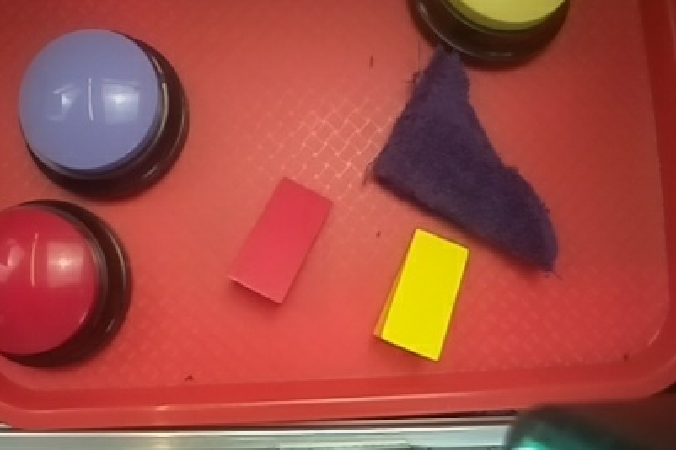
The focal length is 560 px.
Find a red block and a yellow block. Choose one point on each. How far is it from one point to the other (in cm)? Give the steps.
Red block: pixel (284, 238), depth ≈ 27.9 cm
Yellow block: pixel (423, 292), depth ≈ 28.1 cm
Offset across the image ≈ 7.5 cm
Depth offset = 28.1 − 27.9 = 0.2 cm
Distance = √(offset across the image² + depth offset²) = √(7.5² + 0.2²) = 7.5 cm
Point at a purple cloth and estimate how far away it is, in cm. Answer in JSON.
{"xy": [466, 169], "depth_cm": 27.9}
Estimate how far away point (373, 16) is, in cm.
30.1
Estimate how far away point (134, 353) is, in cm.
28.8
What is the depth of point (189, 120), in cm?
29.5
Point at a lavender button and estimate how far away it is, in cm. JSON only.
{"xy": [95, 98], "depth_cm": 26.2}
